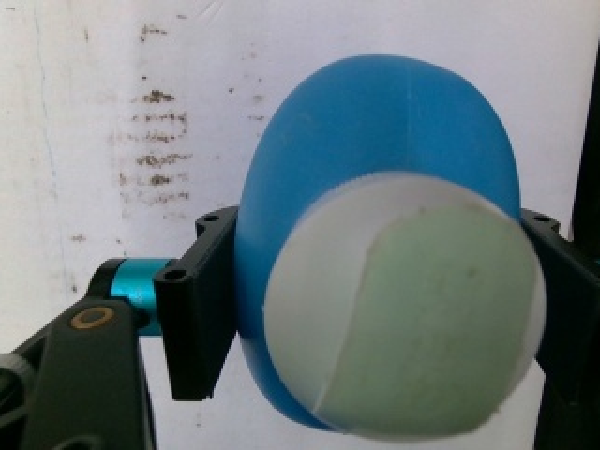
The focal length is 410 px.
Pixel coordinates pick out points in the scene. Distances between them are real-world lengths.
Work out how far pixel (143,98) is from pixel (254,274). A rough figure will do. 18 cm
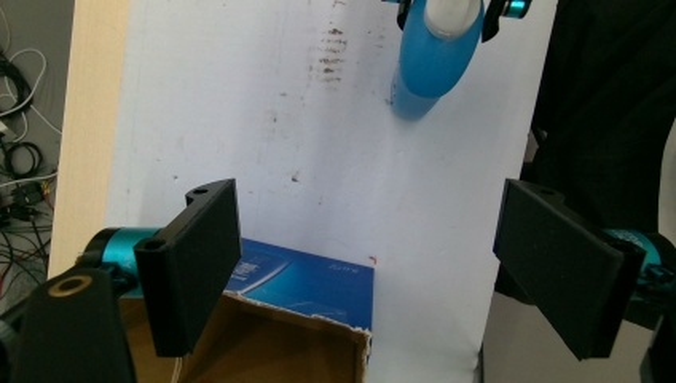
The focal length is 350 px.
Work out how far pixel (29,272) is from pixel (142,120). A rough figure will do. 123 cm
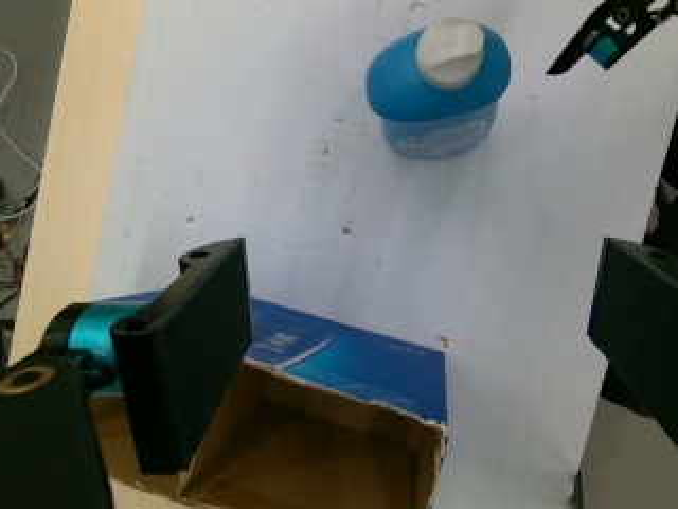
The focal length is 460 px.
Work out how far pixel (232,474) is from pixel (102,149). A rough figure will do. 35 cm
